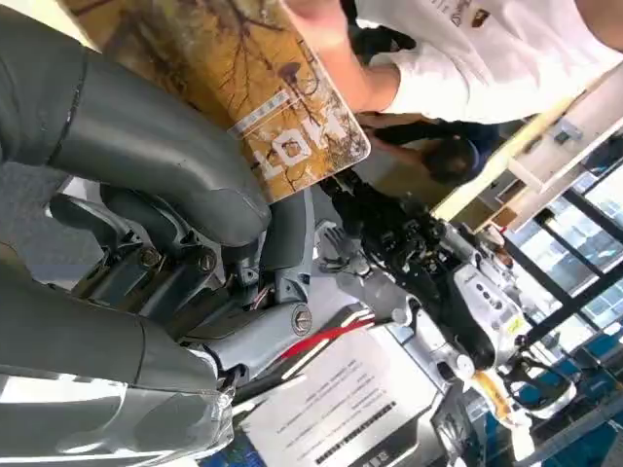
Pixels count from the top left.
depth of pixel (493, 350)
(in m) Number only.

1.70

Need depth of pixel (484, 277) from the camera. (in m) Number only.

1.86

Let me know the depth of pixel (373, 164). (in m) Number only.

3.02

